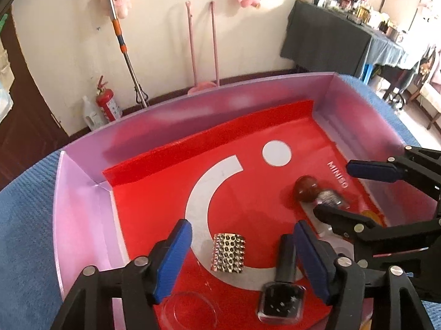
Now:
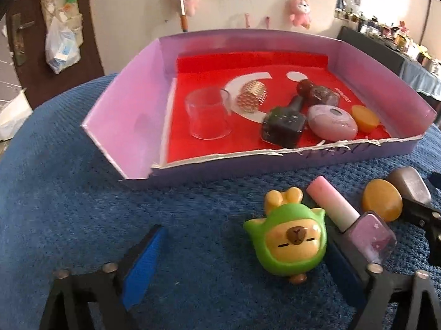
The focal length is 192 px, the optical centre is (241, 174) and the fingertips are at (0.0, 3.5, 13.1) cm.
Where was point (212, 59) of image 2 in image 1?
[153, 158]
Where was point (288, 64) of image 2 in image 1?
[261, 129]
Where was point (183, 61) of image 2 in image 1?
[113, 172]
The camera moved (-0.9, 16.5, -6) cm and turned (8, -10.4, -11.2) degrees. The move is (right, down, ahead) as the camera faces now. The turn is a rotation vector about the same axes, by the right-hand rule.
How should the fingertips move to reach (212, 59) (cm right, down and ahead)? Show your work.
Same point in image 1: (153, 158)
Lens distortion: too large to triangulate
Depth by eye ≈ 24.4 cm
Right of the camera ≈ -4.3 cm
Down from the camera ≈ -16.9 cm
From the fingertips = (right, down, depth) - fingertips = (-4.3, -16.9, 24.4) - (0.0, 3.5, 13.1) = (-4.3, -20.4, 11.3) cm
Between the fingers? no
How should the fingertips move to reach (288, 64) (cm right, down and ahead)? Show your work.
Same point in image 1: (261, 129)
Lens distortion: too large to triangulate
Depth by eye ≈ 27.1 cm
Right of the camera ≈ 7.7 cm
Down from the camera ≈ -17.9 cm
From the fingertips = (right, down, depth) - fingertips = (7.7, -17.9, 27.1) - (0.0, 3.5, 13.1) = (7.7, -21.4, 14.0) cm
Between the fingers? no
